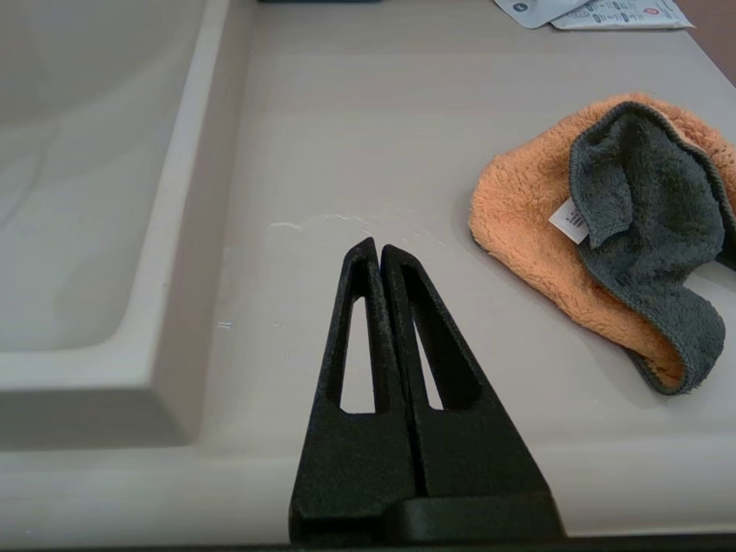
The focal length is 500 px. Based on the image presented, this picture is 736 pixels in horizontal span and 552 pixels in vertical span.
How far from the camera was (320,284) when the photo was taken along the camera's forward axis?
0.841 feet

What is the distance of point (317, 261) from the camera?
0.264m

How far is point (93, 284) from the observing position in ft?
0.920

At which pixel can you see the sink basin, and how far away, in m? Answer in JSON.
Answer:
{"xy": [8, 192], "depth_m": 0.345}

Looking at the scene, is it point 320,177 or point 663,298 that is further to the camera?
point 320,177

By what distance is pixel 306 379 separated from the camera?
0.748 ft

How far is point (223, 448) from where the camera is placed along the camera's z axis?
210 millimetres

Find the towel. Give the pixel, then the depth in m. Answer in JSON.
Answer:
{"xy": [629, 237], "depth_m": 0.252}

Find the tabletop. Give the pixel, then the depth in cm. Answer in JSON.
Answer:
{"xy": [346, 139], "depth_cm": 31.3}

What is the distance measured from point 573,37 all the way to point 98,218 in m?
0.360

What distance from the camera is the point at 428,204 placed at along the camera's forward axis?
286 mm

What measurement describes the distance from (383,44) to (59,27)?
236 mm

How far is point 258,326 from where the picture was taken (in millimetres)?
242

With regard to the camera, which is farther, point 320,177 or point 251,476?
point 320,177

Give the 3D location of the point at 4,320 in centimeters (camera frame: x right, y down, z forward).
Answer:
(-21.2, 2.6, 27.5)

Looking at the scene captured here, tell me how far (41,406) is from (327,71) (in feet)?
0.905

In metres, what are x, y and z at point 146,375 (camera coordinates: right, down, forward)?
(-0.082, 0.037, 0.177)

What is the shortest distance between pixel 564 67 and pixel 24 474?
397 millimetres

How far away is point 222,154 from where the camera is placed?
0.926ft
